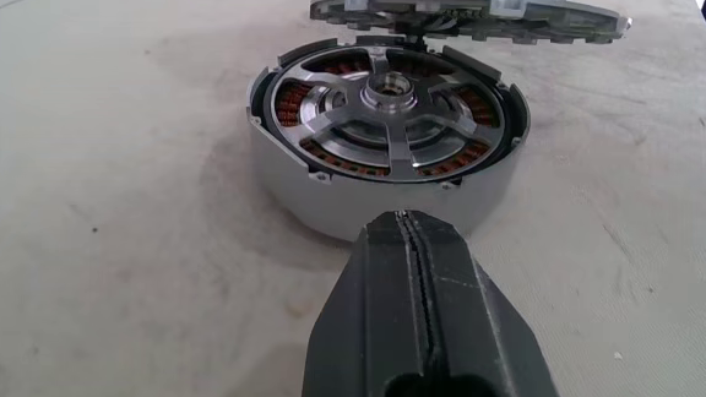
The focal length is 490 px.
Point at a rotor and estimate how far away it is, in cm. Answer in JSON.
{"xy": [385, 112], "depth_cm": 16.3}
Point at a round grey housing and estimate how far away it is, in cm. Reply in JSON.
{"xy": [385, 167], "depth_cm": 14.6}
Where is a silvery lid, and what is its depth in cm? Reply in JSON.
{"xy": [471, 4], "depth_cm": 14.1}
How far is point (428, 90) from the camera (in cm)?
17.5
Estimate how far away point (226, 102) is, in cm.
21.2
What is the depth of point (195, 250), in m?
0.150
